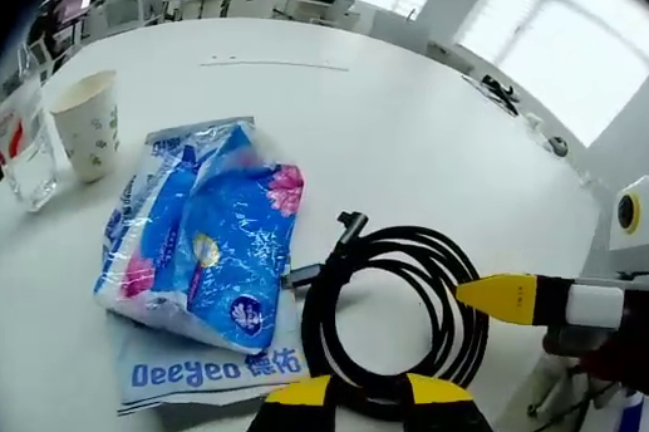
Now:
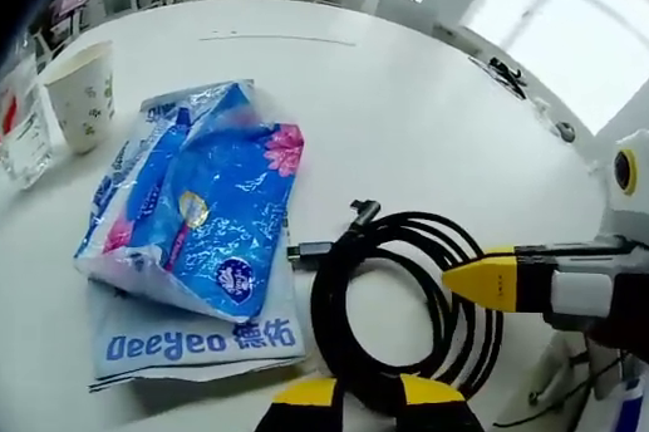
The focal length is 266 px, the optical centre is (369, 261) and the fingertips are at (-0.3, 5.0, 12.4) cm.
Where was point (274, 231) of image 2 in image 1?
[279, 270]
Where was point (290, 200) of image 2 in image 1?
[292, 239]
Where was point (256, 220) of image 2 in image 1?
[263, 260]
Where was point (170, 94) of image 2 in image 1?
[174, 129]
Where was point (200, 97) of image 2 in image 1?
[204, 135]
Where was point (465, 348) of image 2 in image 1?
[453, 363]
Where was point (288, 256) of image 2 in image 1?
[286, 286]
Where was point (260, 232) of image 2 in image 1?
[267, 272]
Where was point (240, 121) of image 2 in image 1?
[243, 161]
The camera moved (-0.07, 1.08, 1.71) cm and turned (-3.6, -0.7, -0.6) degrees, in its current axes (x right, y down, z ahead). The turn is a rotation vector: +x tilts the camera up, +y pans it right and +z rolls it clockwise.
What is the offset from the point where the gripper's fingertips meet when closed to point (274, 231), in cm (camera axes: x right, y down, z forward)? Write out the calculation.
Same point in image 1: (279, 270)
Lens distortion: too large to triangulate
Depth by eye ≈ 13.6 cm
Right of the camera ≈ -5.1 cm
Down from the camera ≈ -1.6 cm
Offset = (right, down, depth) - fingertips = (-5.1, -1.6, 13.6) - (-0.3, 5.0, 12.4) = (-4.8, -6.6, 1.2) cm
Would closing now pinch that exact spot? no
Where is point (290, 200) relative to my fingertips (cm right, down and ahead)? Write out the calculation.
Same point in image 1: (292, 239)
Lens distortion: too large to triangulate
Depth by eye ≈ 16.4 cm
Right of the camera ≈ -5.1 cm
Down from the camera ≈ -3.9 cm
Offset = (right, down, depth) - fingertips = (-5.1, -3.9, 16.4) - (-0.3, 5.0, 12.4) = (-4.8, -8.9, 4.0) cm
Would closing now pinch that exact spot? no
